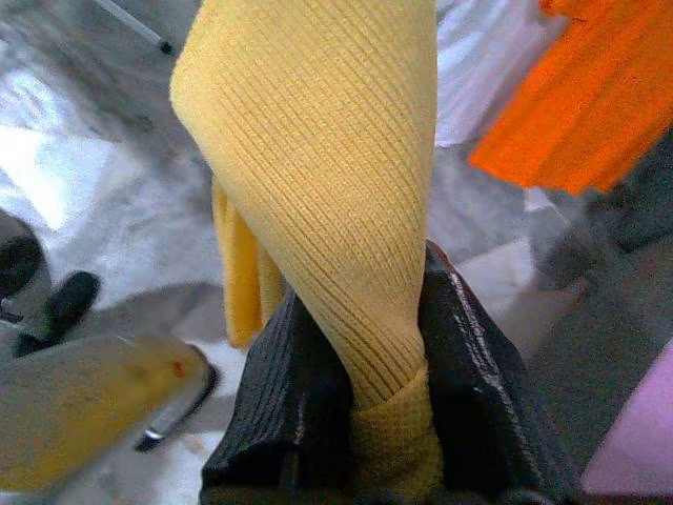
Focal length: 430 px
1. How far from the camera would you say the spot at pixel (384, 467) is?
I'd say 6.2 cm.
2. What is the distance between the spot at pixel (227, 40) and the spot at pixel (434, 475), measured point to point?
That's roughly 6.9 cm.
3. What's the distance from my viewpoint to the spot at pixel (434, 475)?
About 6.1 cm from the camera.
4. The spot at pixel (634, 408) from the spot at pixel (384, 467), distance?
About 73.2 cm.
5. How far apart, point to point, are the spot at pixel (67, 453) and the spot at pixel (122, 157)?
About 82.3 cm, straight-line.
6. Tell me how far into the scene the spot at pixel (122, 157) sits, measured from the camera.
Roughly 92.9 cm.
7. Pick the nearer of the spot at pixel (634, 408) and the spot at pixel (67, 453).
I'd say the spot at pixel (67, 453).
